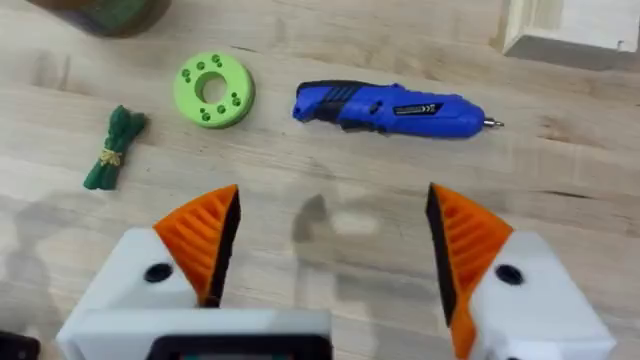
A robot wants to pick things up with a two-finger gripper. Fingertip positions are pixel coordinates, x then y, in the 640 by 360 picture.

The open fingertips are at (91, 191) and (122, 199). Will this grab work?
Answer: No

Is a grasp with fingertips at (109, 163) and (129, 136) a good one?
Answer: No

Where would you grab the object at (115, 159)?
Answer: [[95, 154], [143, 146]]

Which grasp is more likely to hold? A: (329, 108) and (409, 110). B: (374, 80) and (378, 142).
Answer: B

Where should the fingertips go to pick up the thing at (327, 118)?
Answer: [[381, 141], [388, 77]]

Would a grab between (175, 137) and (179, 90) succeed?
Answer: No

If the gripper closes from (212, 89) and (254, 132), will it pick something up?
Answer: Yes

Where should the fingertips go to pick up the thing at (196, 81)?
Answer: [[211, 138], [214, 90]]

